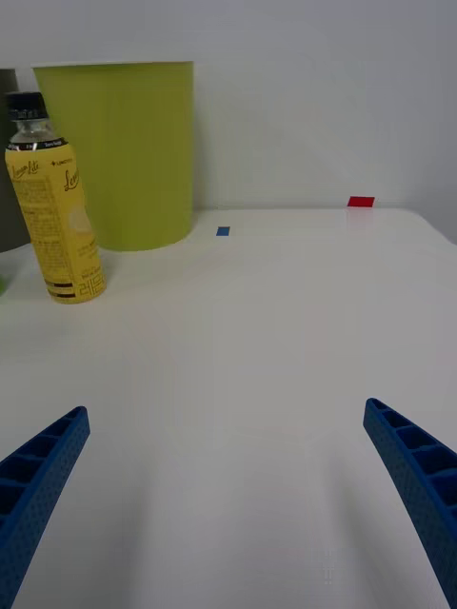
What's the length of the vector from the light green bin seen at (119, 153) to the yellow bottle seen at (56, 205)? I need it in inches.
Close to 5.3 inches.
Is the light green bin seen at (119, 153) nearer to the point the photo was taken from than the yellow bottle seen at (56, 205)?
no
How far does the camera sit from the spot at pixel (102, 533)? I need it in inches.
8.4 inches or so.
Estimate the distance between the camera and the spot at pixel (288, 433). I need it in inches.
I'd say 10.5 inches.
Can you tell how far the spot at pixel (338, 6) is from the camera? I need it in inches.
The spot at pixel (338, 6) sits about 20.0 inches away.
